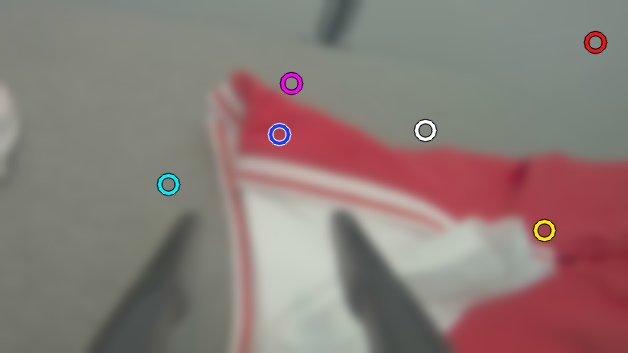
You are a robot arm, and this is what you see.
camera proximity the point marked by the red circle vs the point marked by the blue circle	the point marked by the blue circle
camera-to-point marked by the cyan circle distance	168 millimetres
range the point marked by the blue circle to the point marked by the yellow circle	159 millimetres
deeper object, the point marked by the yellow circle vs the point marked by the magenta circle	the point marked by the magenta circle
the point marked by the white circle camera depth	285 millimetres
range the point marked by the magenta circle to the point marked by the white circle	114 millimetres
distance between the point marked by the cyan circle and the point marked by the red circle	949 millimetres
